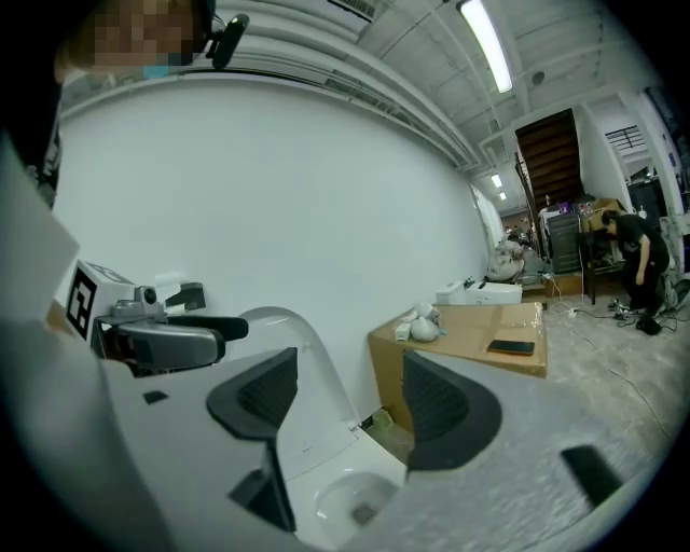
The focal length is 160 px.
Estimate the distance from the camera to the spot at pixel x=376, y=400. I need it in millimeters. ~865 mm
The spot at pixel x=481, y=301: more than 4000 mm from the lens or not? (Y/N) N
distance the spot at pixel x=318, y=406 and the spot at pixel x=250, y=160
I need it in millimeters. ~1142 mm
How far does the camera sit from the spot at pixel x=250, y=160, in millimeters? ~675 mm
